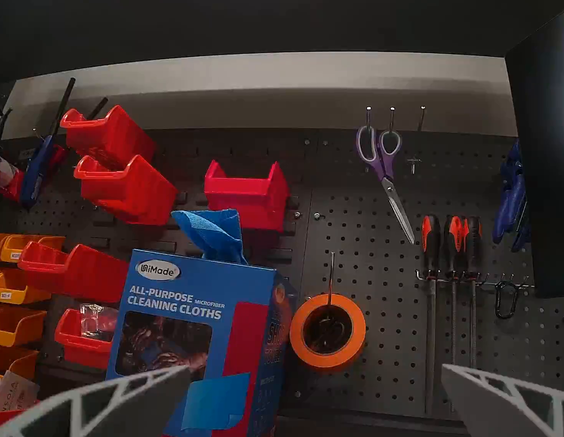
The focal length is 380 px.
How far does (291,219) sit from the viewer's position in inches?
26.37

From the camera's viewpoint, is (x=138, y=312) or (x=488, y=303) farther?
(x=488, y=303)

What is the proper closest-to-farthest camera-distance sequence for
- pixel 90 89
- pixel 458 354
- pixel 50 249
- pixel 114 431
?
pixel 114 431 → pixel 458 354 → pixel 50 249 → pixel 90 89

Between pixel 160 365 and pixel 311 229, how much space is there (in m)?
0.35

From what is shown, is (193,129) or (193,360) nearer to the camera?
(193,360)

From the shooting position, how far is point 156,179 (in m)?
0.66

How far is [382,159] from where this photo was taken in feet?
1.91

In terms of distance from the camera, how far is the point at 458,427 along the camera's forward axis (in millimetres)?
482

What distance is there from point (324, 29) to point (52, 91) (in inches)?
33.73

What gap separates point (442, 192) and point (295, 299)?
316 mm

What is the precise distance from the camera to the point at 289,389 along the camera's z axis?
0.56 meters

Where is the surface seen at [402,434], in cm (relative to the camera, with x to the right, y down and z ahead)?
(18.0, 32.4, 50.4)

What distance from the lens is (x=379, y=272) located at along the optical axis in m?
0.60

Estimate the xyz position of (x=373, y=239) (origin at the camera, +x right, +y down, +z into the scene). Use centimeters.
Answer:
(15.4, 3.3, 62.6)

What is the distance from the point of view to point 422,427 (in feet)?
1.62

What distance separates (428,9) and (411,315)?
0.54 meters

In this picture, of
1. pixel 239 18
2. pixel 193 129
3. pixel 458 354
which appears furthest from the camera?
pixel 193 129

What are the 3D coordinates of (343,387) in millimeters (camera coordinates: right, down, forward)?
(92, 257, 540)

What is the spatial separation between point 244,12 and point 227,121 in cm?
26.0

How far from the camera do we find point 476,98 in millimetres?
819

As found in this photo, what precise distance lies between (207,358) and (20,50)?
2.981 feet

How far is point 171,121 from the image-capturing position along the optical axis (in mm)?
954

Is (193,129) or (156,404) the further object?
(193,129)
